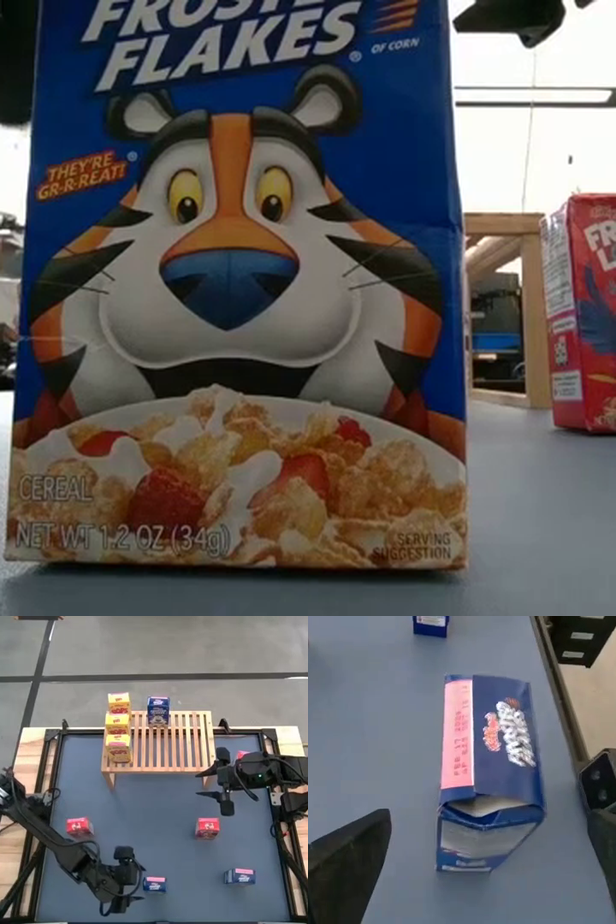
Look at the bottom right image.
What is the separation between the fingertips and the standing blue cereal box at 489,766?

~2.2 centimeters

